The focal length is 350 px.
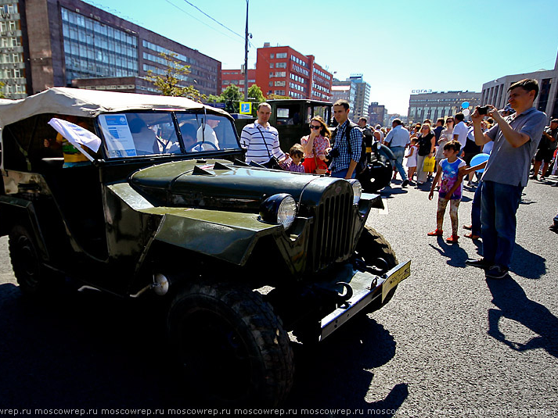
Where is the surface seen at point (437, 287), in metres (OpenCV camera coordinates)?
(1.80, 0.89, 3.96)

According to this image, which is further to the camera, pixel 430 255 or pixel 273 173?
pixel 430 255

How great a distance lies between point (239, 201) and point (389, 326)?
1.83 meters

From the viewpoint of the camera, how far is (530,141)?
3.80 m

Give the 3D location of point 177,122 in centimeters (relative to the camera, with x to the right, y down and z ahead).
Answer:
(-101, -86, 342)

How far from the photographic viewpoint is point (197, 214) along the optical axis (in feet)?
7.38

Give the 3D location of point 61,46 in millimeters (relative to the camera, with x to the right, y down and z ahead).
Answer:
(-34579, -25875, 54801)

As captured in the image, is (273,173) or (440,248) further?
(440,248)

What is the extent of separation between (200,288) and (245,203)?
71 centimetres

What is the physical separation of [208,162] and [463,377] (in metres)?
2.72

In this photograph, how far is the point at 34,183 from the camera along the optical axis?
3.32m

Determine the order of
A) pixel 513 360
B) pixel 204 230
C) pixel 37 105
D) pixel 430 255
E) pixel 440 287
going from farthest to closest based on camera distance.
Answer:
pixel 430 255 → pixel 440 287 → pixel 37 105 → pixel 513 360 → pixel 204 230

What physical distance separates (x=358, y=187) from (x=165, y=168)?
166 cm

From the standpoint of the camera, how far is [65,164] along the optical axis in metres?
3.18

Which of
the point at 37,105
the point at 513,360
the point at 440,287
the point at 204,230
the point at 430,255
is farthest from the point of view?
the point at 430,255

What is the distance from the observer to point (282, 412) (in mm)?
2147

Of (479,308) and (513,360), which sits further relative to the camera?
(479,308)

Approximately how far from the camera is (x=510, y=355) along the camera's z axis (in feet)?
9.02

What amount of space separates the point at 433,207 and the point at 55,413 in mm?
7647

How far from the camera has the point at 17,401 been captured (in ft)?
7.23

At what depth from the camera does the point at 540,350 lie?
2817 mm

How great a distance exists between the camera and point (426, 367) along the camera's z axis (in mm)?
2598

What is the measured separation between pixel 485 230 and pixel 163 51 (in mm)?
85061
